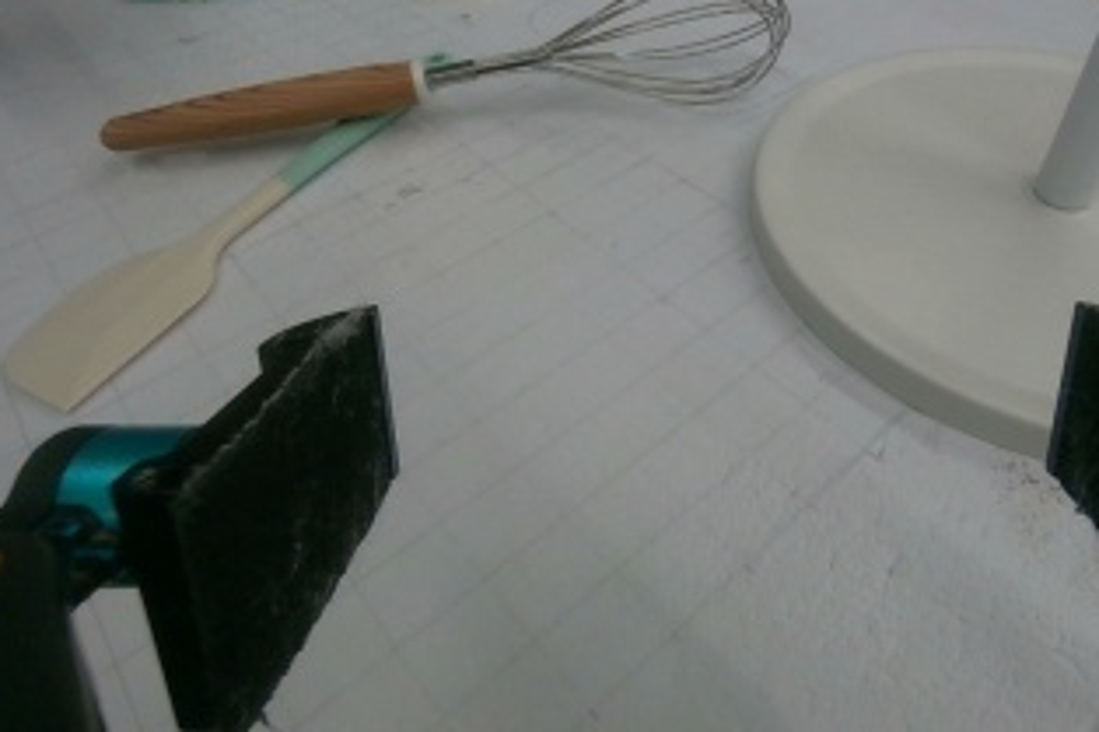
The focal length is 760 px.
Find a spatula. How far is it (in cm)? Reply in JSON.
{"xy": [106, 320], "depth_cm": 23.7}
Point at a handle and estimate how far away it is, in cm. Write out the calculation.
Pixel: (358, 92)
Edges: (102, 135), (423, 81)
Span in pixels = √((423 - 102)² + (135 - 81)²) = 326 px
Real span ≈ 12.3 cm
Depth = focal length × real span / span in pixels = 760 × 12.3 / 326 = 28.7 cm
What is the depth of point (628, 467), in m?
0.200
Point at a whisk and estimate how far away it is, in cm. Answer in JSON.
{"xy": [698, 22], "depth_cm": 37.8}
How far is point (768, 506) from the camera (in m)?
0.191
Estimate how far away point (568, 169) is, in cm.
29.2
